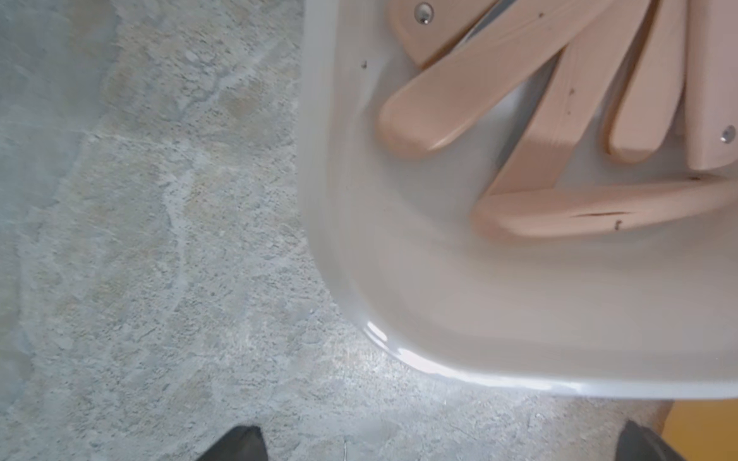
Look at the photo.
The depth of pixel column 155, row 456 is 7.6in.
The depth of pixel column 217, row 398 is 7.2in.
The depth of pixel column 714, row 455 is 5.9in.
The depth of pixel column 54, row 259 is 6.4in.
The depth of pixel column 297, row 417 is 7.4in.
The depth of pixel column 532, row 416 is 7.5in.
